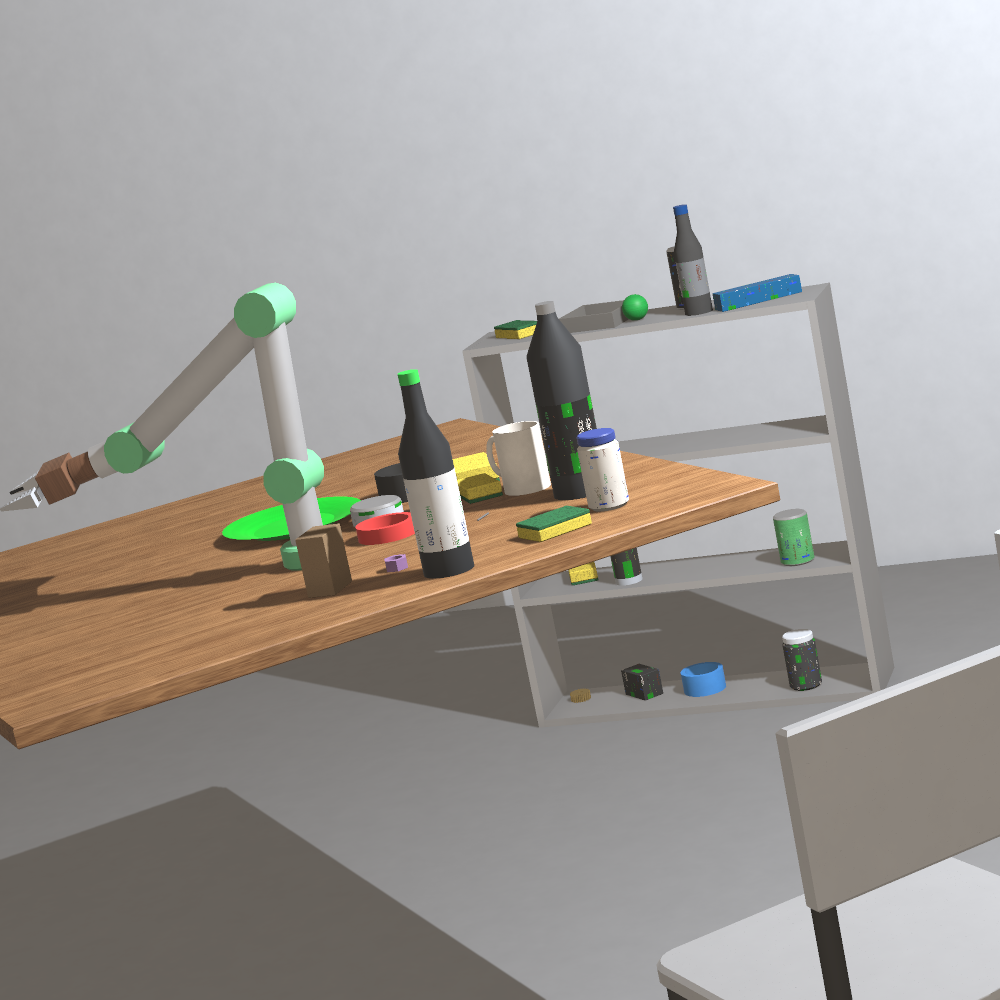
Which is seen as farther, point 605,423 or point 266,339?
point 605,423

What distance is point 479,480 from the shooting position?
12.907ft

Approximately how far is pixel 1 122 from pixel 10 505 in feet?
9.591

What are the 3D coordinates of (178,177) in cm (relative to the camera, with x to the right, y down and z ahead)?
(-86.2, -86.4, 639.1)

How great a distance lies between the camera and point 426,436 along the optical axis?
342.8 centimetres

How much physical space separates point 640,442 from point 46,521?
7.227 ft

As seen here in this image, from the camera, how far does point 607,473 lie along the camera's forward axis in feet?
11.955

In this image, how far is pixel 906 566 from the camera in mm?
6066

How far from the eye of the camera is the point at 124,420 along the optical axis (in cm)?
664.0

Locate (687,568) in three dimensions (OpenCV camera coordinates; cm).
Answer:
(41.7, 15.2, 530.6)

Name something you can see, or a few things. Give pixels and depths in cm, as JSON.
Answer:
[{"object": "sponge", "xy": [553, 523], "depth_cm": 356.1}, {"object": "plate", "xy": [275, 520], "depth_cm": 403.9}]

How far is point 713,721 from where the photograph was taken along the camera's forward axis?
5210mm

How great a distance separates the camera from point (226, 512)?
4.205m

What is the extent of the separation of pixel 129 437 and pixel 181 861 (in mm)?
1493

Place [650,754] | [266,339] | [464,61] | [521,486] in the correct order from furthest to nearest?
1. [464,61]
2. [650,754]
3. [521,486]
4. [266,339]

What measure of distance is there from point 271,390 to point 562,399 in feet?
1.508

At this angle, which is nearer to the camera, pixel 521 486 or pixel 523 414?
pixel 521 486

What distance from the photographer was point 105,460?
3.824m
